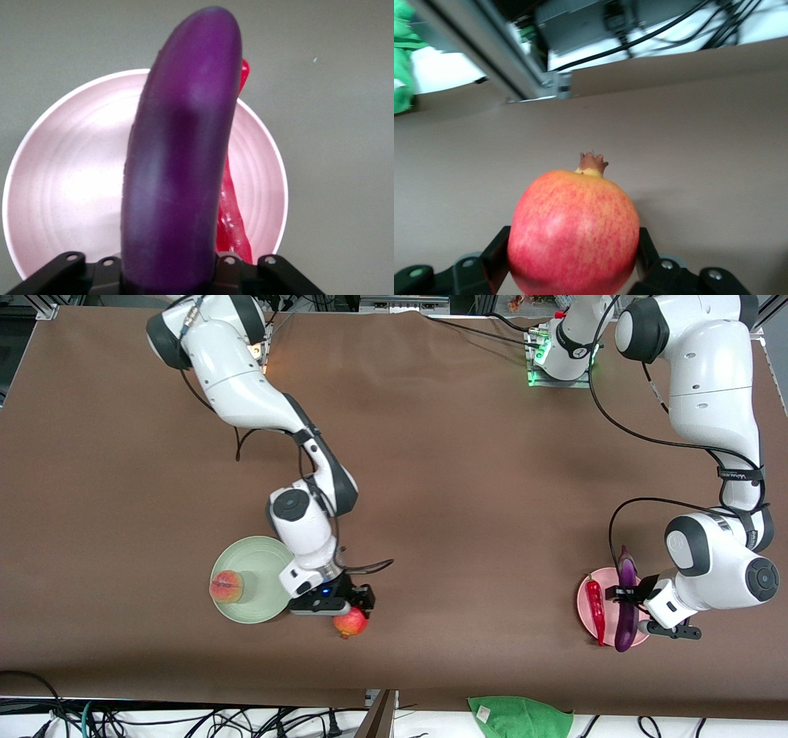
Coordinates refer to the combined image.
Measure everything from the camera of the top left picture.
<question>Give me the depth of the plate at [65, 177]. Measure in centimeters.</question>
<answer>17.4</answer>
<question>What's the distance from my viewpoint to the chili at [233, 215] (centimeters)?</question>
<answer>16.7</answer>
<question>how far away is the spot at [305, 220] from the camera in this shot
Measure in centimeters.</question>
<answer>21.8</answer>
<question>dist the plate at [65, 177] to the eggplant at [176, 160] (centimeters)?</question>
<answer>13.8</answer>
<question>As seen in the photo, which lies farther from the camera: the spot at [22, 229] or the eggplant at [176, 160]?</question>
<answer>spot at [22, 229]</answer>
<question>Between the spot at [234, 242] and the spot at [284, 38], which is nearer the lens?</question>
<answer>spot at [234, 242]</answer>
